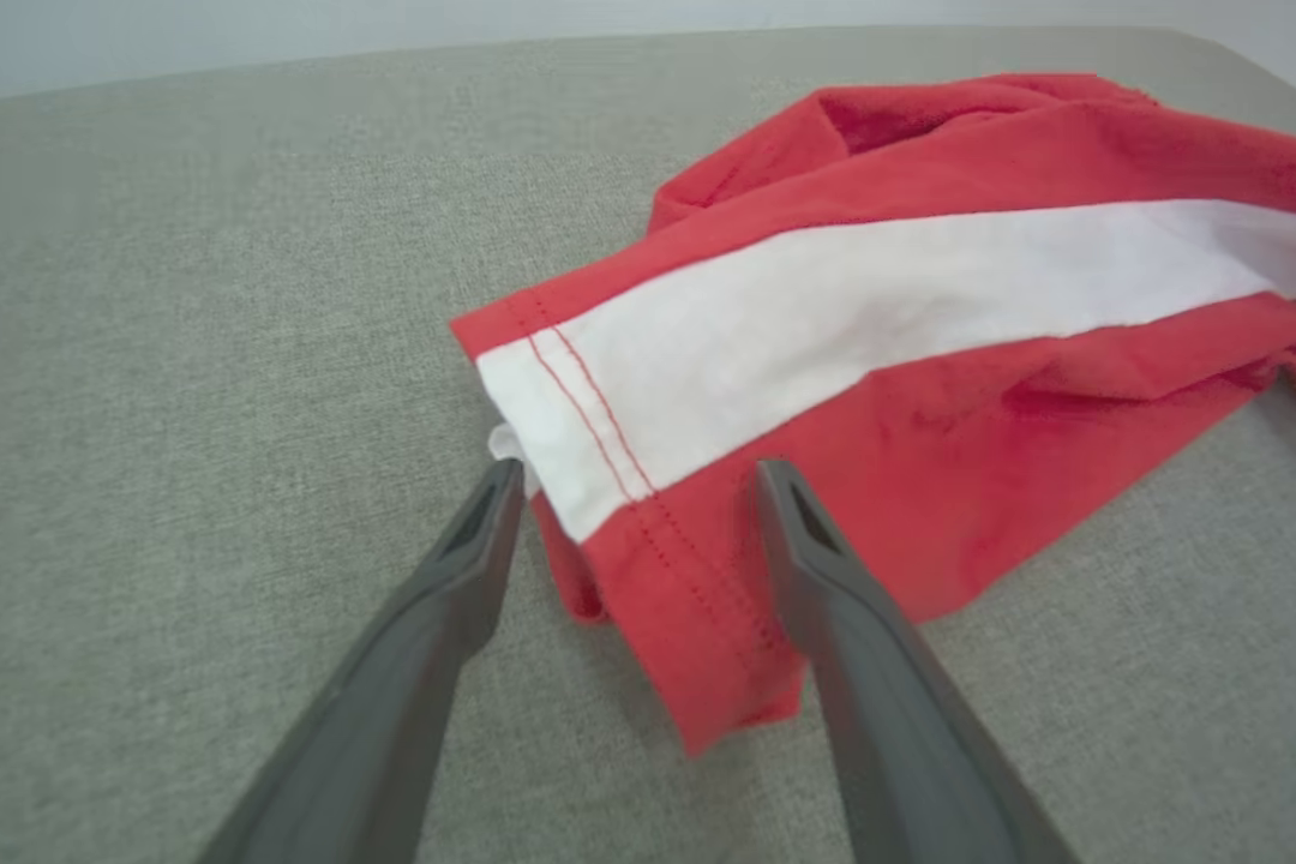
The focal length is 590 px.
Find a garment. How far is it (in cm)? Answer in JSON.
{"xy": [953, 295], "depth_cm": 13.2}
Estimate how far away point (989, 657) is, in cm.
12.5
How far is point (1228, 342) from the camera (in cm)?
16.0
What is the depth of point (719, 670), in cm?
9.6
